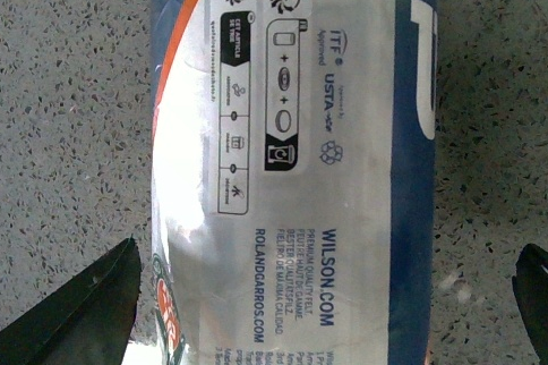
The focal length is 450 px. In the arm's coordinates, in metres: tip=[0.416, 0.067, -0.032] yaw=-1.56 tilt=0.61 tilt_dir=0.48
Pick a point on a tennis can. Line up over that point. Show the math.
Tennis can: pixel (293, 159)
Going straight down, the gripper lands at: (317, 254)
Gap right in the picture ~ -0.001 m
Gap up in the picture ~ 0.021 m
Picture right, in the arm's axes = (cos(yaw), sin(yaw)) = (cos(-1.56), sin(-1.56)) = (0.011, -1.000)
Picture up, in the arm's axes = (-sin(yaw), cos(yaw)) = (1.000, 0.011)
Move = gap right * picture right + gap up * picture up = -0.001 * (0.011, -1.000) + 0.021 * (1.000, 0.011) = (0.021, 0.001) m
New position = tip + move = (0.416, 0.067) + (0.021, 0.001) = (0.437, 0.068) m
Distance to move = sqrt(0.021**2 + 0.001**2) = 0.021 m
Lined up before the move (within 0.02 m)? 0.021 >= 0.02, so no
